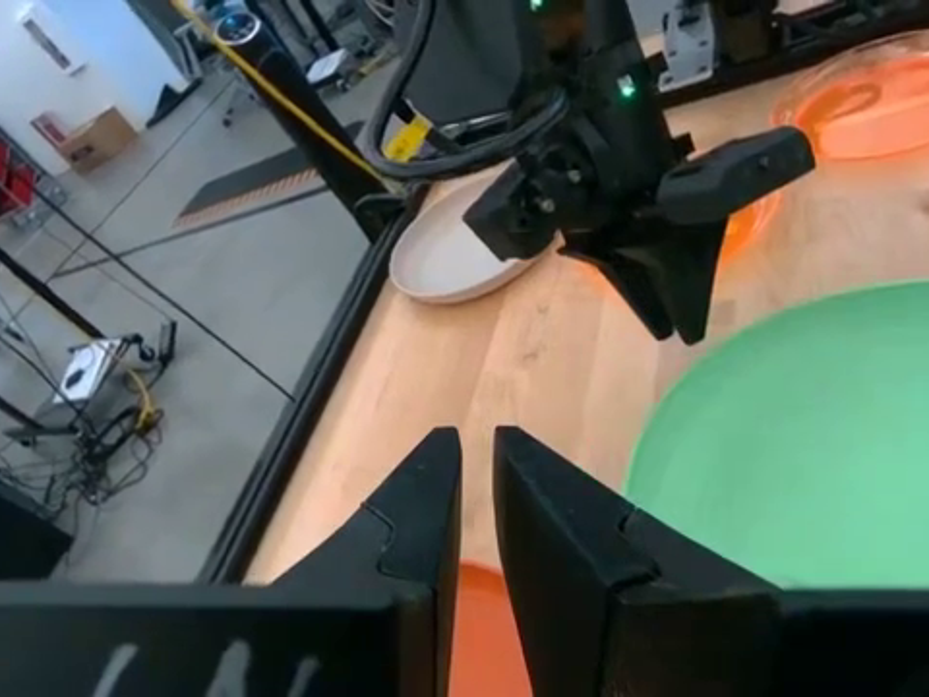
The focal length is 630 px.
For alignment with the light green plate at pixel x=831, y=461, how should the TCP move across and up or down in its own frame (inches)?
Move the gripper 8.1 in to the right and 4.2 in down.
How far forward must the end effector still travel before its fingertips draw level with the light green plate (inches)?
7.5 in more.
